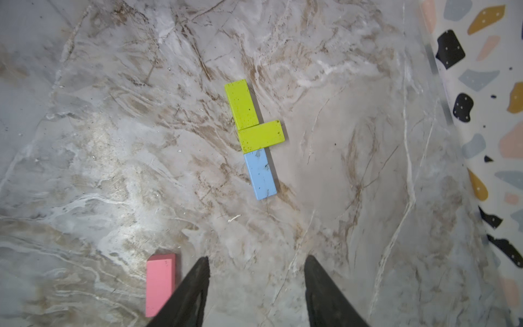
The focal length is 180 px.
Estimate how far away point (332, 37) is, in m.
0.29
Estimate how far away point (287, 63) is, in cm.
27.3
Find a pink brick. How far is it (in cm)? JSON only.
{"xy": [160, 263], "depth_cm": 21.9}
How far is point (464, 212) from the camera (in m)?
0.31
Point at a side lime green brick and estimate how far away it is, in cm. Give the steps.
Location: (237, 89)
Opposite edges: (234, 82), (248, 127)
Size in the image = √((248 - 234)² + (127 - 82)²) = 47 px
Actual size ≈ 5.9 cm
Distance from the camera = focal length × actual size / size in the image = 180 × 5.9 / 47 = 22.6 cm
